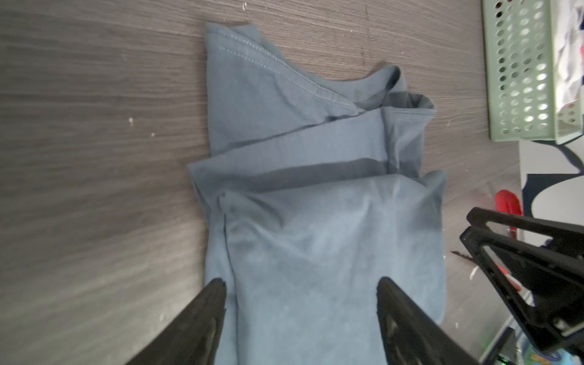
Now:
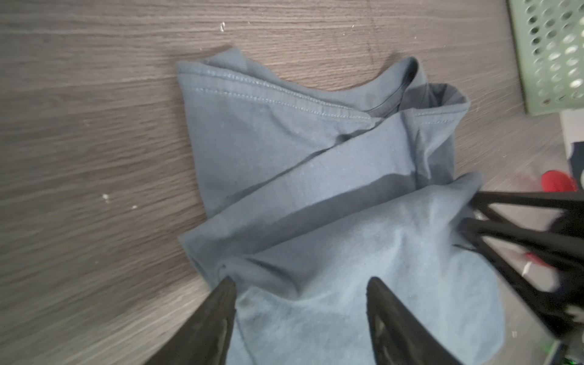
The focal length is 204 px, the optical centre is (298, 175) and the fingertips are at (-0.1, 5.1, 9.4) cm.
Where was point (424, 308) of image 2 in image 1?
[379, 267]
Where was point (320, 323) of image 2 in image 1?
[293, 264]
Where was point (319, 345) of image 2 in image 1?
[290, 279]
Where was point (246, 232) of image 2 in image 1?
[241, 175]
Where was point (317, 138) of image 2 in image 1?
[310, 113]
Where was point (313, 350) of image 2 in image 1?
[285, 281]
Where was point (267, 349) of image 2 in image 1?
[248, 269]
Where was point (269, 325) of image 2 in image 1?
[252, 251]
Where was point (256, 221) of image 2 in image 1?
[251, 168]
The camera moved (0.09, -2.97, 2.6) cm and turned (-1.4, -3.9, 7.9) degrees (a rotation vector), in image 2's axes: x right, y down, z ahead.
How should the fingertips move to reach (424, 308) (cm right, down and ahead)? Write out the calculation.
Match in image 1: (379, 267)
Lens distortion: small
Corrected for the turn = (379, 267) rotated by (1.4, 3.9, -7.9) degrees = (407, 251)
Disparity in y = 251 - 308 = -57 px
Pixels from centre = 251 - 175 = 76 px
Depth = (focal length * move down - pixels from centre * move ahead) / disparity = (204 * (-2.97) - 76 * 2.6) / (-57) = (-605.88 - 197.6) / (-57) = -803.48 / (-57) = 14.1 cm
Right of the camera ~ 8.7 cm
Down from the camera ~ 8.6 cm
From the fingertips = (right, down, depth) - fingertips = (8.7, 8.6, 14.1) - (-0.1, 5.1, 9.4) = (8.8, 3.5, 4.7) cm
Would the fingertips close on that exact spot? no
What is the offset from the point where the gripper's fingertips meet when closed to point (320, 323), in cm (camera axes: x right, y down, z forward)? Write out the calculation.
Match in image 1: (293, 264)
Lens distortion: small
Corrected for the turn = (293, 264) rotated by (1.4, 3.9, -7.9) degrees = (319, 257)
Disparity in y = 257 - 323 = -66 px
Pixels from centre = 257 - 175 = 82 px
Depth = (focal length * move down - pixels from centre * move ahead) / disparity = (204 * (-2.97) - 82 * 2.6) / (-66) = (-605.88 - 213.2) / (-66) = -819.08 / (-66) = 12.4 cm
Right of the camera ~ 1.3 cm
Down from the camera ~ 8.5 cm
From the fingertips = (right, down, depth) - fingertips = (1.3, 8.5, 12.4) - (-0.1, 5.1, 9.4) = (1.4, 3.4, 3.0) cm
Would the fingertips close on that exact spot? no
